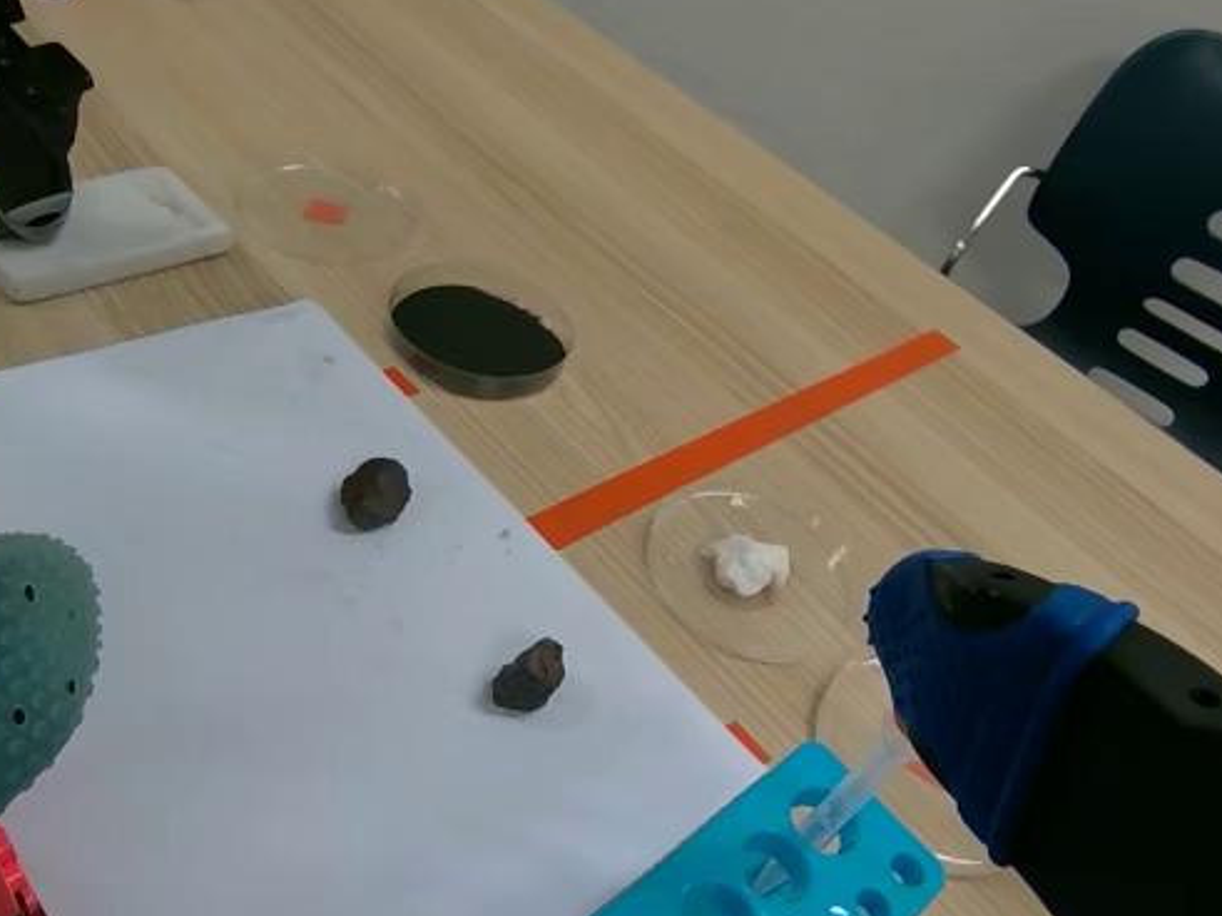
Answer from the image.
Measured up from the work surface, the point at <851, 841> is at 7.3 cm.
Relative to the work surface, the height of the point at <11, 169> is 5.7 cm.
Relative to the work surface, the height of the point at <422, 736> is 0.0 cm.
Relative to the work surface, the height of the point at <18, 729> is 19.1 cm.
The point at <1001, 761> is 21.3 cm above the work surface.
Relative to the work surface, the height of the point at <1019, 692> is 22.1 cm.
